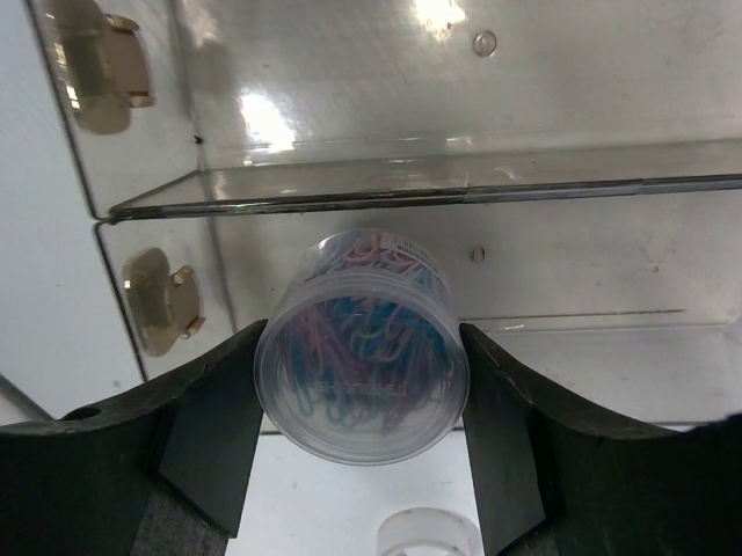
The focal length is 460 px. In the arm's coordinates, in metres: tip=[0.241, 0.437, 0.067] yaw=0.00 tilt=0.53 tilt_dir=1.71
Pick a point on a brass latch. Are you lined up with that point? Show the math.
Brass latch: at (164, 300)
Spot straight below the gripper: (364, 332)
Gap right in the image ~ -0.069 m
Gap up in the image ~ 0.008 m
Image right, in the arm's axes = (cos(yaw), sin(yaw)) = (cos(0.00), sin(0.00)) = (1.000, 0.000)
Image up, in the arm's axes = (-sin(yaw), cos(yaw)) = (0.000, 1.000)
Move = gap right * image right + gap up * image up = -0.069 * (1.000, 0.000) + 0.008 * (0.000, 1.000) = (-0.069, 0.008) m
Target = tip + move = (0.241, 0.437) + (-0.069, 0.008) = (0.172, 0.445) m
Length of the move = sqrt((-0.069)**2 + 0.008**2) = 0.069 m
Lined up (within 0.02 m)? 0.069 >= 0.02, so no
